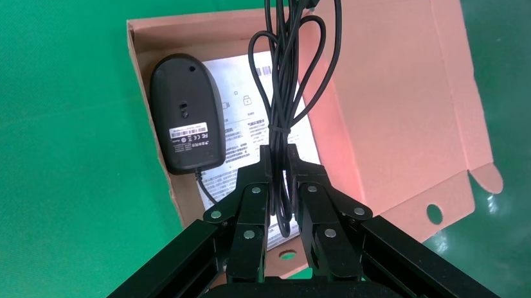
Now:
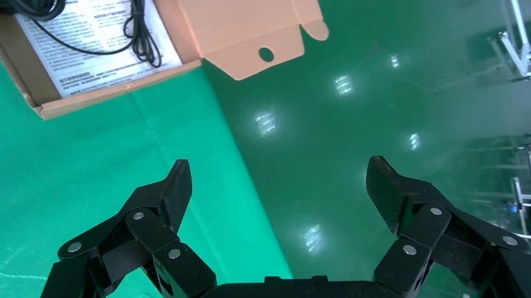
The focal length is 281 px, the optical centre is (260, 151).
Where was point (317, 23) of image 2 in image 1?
[487, 168]
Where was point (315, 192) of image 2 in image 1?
out of view
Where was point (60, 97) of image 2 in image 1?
hidden
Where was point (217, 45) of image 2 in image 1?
[385, 207]
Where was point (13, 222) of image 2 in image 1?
out of view
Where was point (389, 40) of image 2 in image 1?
out of view
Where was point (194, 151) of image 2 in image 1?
out of view
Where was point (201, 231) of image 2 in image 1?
out of view
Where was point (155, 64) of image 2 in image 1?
hidden
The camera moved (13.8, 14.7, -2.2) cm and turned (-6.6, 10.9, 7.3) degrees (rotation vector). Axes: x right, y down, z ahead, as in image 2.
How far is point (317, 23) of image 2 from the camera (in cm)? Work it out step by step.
Same point in image 1: (487, 168)
Lens distortion: small
Corrected for the turn = (487, 168) rotated by (6.6, -10.9, -7.3) degrees = (409, 113)
Disparity in x = 409 − 317 = 92 px
Pixels from centre = 409 − 260 = 149 px
Depth = (focal length × move right − pixels from centre × move ahead) ÷ disparity = (281 × 13.8 − 149 × (-2.2)) ÷ 92 = (3877.8 − (-327.8)) ÷ 92 = 4205.6 ÷ 92 = 45.7 cm
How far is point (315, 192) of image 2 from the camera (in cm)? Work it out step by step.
Same point in image 1: out of view, so can't triangulate
Depth ≈ 53.6 cm
